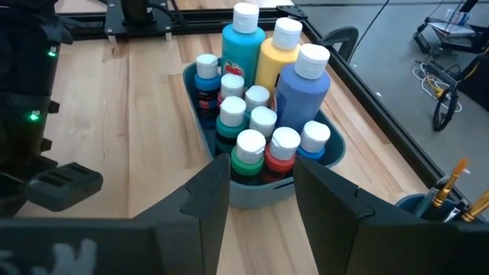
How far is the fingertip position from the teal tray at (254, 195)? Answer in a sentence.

Distance from the claw tips to the teal tray is estimated at 0.139 meters.

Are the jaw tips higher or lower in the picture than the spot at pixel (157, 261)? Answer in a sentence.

The jaw tips are higher in the picture.

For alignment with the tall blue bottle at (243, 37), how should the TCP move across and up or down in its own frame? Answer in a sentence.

Pointing the fingers straight at the tall blue bottle at (243, 37) calls for a shift of 0.010 meters to the left and 0.065 meters up.

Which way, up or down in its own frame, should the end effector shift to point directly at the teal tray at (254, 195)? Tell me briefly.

Move the gripper down.

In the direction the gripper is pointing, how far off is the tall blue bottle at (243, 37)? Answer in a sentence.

To be level with the tall blue bottle at (243, 37), the gripper must still advance 0.198 meters.

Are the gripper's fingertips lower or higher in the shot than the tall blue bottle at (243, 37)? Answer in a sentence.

In the shot, the gripper's fingertips appear lower than the tall blue bottle at (243, 37).

